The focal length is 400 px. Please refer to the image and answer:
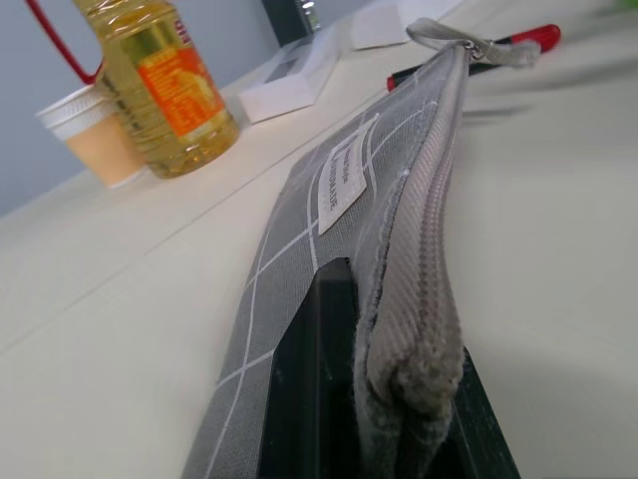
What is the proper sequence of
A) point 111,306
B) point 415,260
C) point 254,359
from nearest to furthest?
1. point 415,260
2. point 254,359
3. point 111,306

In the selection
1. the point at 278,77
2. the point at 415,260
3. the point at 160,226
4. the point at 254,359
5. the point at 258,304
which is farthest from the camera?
the point at 278,77

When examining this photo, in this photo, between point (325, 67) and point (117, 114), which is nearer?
point (117, 114)

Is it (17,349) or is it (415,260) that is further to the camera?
(17,349)

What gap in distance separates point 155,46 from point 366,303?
335 mm

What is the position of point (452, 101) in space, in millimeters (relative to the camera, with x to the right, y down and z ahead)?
(39, -41, 116)

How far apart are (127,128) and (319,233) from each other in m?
0.30

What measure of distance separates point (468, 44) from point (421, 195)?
11.2 cm

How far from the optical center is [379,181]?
0.367 ft

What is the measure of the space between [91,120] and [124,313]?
24.5cm

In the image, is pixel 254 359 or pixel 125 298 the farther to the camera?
pixel 125 298

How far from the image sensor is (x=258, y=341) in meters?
0.12

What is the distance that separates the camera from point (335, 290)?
7.1 centimetres

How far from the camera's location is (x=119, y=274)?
256 millimetres

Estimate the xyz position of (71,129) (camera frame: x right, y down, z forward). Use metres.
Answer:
(-0.237, -0.106, 0.372)

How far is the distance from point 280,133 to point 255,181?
8.6cm

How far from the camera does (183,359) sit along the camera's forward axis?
0.16 m

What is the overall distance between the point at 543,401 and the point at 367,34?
44.8 centimetres

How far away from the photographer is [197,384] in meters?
0.14

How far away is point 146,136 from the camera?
0.35m

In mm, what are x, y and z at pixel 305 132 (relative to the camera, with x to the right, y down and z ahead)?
(-11, -91, 331)

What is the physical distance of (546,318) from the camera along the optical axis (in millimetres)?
110

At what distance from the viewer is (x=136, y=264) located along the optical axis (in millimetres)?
258
